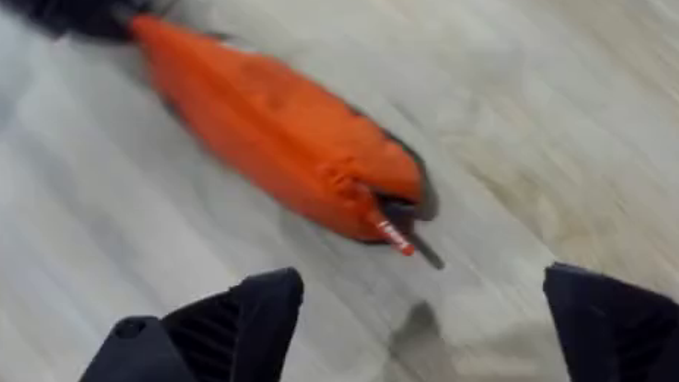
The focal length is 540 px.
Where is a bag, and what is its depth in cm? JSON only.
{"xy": [275, 126], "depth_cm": 32.6}
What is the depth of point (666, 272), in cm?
36.9
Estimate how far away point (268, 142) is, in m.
0.33
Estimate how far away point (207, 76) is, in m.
0.34
